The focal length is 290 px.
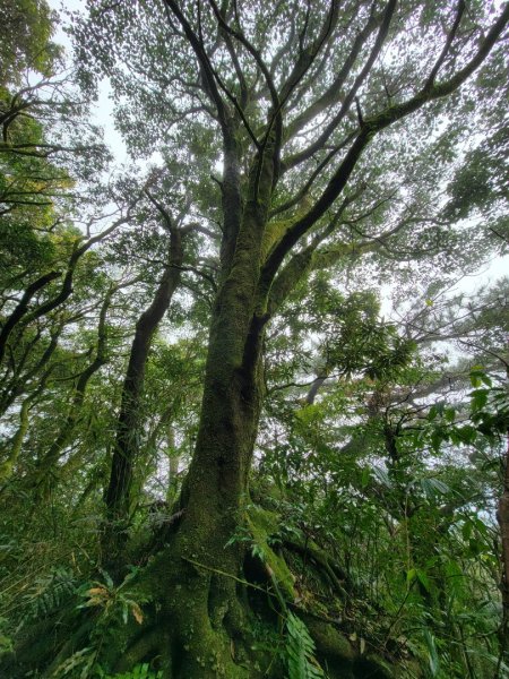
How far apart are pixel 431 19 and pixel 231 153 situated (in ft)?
14.2

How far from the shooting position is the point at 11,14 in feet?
17.9

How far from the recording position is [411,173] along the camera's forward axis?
5.69 meters

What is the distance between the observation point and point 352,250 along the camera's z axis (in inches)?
194

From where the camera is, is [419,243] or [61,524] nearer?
[61,524]

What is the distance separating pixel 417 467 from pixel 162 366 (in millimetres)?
3767

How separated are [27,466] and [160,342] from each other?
4158 millimetres

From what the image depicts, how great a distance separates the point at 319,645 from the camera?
1.64 metres

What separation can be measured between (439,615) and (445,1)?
7522 millimetres

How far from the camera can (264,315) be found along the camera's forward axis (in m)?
2.22

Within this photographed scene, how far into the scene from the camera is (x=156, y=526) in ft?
6.78

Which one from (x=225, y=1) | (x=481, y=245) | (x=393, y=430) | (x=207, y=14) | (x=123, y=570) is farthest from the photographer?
(x=481, y=245)

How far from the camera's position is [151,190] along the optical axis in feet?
18.2

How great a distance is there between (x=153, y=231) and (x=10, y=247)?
2.04 m

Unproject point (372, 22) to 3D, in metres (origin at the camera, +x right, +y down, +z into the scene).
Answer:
(1.64, -4.40, 3.99)

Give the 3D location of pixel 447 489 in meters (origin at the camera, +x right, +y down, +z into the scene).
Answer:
(0.83, 0.65, 1.24)

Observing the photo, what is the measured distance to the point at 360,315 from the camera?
3727 millimetres

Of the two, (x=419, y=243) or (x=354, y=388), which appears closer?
(x=354, y=388)

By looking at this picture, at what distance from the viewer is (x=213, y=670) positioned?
142 cm

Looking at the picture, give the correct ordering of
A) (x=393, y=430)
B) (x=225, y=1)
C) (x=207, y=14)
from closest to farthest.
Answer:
(x=393, y=430) < (x=225, y=1) < (x=207, y=14)

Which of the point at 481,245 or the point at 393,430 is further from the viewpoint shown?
the point at 481,245

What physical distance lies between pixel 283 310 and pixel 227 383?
3200 mm

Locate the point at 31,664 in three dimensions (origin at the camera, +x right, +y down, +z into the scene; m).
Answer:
(-1.19, 1.74, 1.54)
